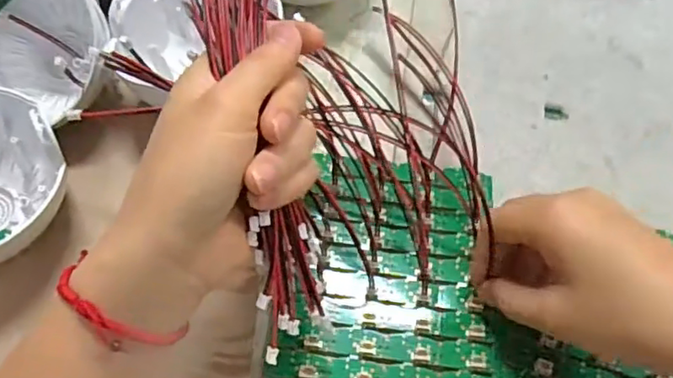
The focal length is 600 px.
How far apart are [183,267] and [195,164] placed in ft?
0.144

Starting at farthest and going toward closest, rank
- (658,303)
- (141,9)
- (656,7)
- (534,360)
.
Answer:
(656,7) → (141,9) → (534,360) → (658,303)

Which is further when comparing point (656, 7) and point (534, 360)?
point (656, 7)

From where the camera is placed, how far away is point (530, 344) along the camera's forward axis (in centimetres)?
33.9

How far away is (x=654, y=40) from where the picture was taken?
47.5 centimetres

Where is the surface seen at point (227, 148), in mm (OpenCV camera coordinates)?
(-45, -17, 247)

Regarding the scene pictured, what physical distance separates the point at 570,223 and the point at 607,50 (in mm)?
252

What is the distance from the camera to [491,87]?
1.461ft

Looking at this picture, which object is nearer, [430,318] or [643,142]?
[430,318]

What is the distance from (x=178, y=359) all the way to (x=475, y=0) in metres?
0.359

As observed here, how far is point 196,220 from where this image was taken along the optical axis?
24.5 cm

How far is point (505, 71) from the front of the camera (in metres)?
0.455

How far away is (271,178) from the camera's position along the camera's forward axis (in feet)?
0.831

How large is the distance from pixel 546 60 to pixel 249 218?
0.302 metres

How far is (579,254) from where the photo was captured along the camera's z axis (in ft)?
0.898

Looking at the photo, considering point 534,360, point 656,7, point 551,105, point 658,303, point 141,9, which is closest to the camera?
point 658,303

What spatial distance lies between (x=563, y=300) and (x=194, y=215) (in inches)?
6.68

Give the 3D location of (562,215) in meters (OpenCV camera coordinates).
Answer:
(0.105, 0.012, 0.283)

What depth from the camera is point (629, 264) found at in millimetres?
264

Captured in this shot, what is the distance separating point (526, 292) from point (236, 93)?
6.73 inches

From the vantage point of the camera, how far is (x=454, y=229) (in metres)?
0.377

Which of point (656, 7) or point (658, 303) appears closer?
point (658, 303)

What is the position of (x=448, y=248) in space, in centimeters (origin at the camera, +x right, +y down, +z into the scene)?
(6.9, 3.6, 37.2)
